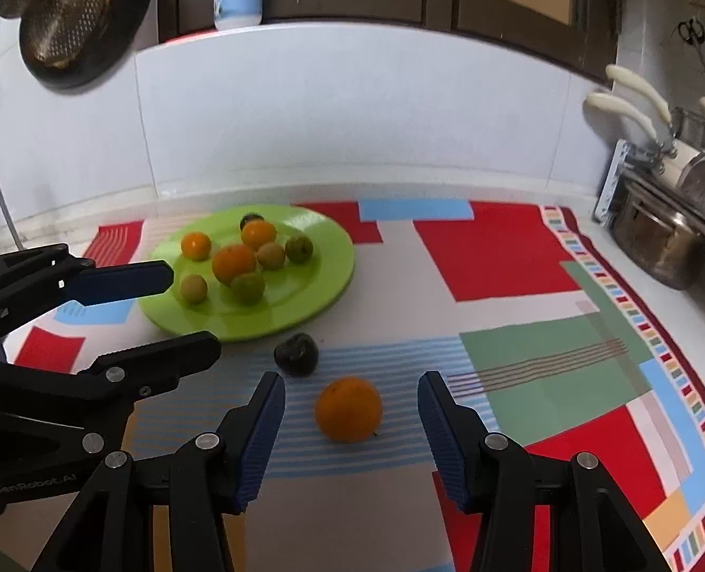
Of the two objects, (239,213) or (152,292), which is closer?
(152,292)

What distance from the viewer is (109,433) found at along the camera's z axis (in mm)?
73

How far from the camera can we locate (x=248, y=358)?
0.760ft

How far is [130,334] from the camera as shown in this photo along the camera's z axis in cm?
24.2

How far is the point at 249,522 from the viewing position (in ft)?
0.46

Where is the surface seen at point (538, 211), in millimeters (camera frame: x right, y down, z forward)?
(282, -115, 430)

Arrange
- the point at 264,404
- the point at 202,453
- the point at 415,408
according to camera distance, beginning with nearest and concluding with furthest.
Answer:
the point at 202,453 → the point at 264,404 → the point at 415,408

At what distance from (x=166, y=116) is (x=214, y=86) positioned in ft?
0.24

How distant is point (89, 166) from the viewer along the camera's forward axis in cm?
32.1

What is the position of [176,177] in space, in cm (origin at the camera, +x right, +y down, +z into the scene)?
(-23.1, -14.4, 36.6)

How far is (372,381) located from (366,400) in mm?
49

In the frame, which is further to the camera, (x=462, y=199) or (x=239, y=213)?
(x=462, y=199)

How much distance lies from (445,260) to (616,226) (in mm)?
362

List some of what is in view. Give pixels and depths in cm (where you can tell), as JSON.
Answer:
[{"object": "colourful mat", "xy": [531, 329], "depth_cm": 26.4}, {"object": "dark fruit", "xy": [296, 353], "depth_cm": 21.0}, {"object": "orange", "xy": [347, 409], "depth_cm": 17.0}, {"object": "green plate", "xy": [314, 288], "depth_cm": 27.9}, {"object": "strainer pan", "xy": [68, 16]}]

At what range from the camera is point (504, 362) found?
235mm

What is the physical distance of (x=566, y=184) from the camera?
0.44 meters

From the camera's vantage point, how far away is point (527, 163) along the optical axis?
417 millimetres

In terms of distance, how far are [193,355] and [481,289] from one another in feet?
0.88
